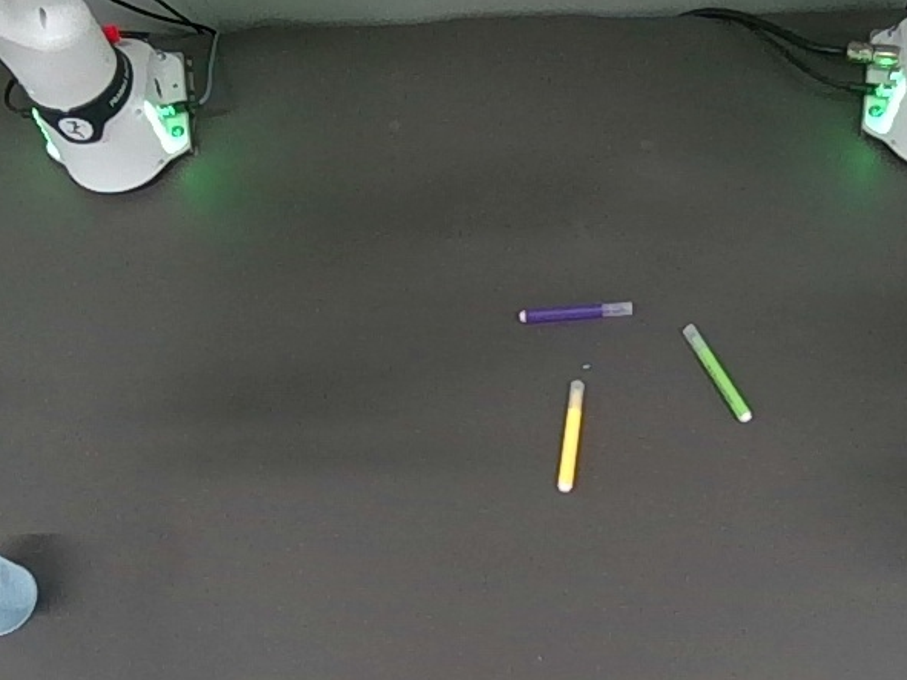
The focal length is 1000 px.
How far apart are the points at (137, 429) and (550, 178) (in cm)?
57.8
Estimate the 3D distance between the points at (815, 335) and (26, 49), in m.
0.914
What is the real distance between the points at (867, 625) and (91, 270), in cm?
99.1
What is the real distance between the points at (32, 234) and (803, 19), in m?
1.028
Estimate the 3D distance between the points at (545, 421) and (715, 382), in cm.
19.8
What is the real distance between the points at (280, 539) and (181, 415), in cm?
19.6
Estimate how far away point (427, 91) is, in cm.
128.9
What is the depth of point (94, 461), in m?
1.141
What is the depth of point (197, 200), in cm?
125.9
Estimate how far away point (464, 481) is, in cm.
111.4
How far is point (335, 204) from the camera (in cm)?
124.6
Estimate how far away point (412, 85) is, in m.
1.294
